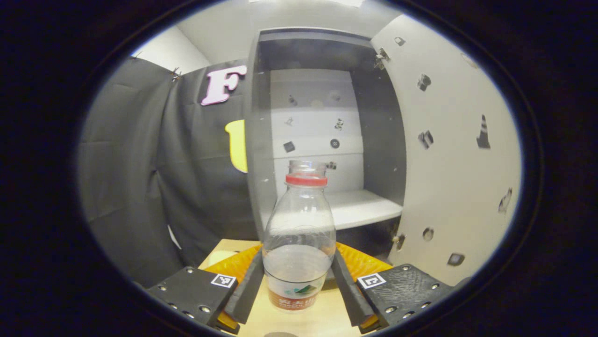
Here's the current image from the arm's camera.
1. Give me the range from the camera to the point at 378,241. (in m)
0.435 meters.
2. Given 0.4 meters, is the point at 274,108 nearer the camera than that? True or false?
False.
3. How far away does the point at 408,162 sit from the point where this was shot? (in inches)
12.0 inches.
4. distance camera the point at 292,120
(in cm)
54.8 centimeters.
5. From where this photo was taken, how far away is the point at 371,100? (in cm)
43.1 centimeters.
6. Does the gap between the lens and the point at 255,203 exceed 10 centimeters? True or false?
True.
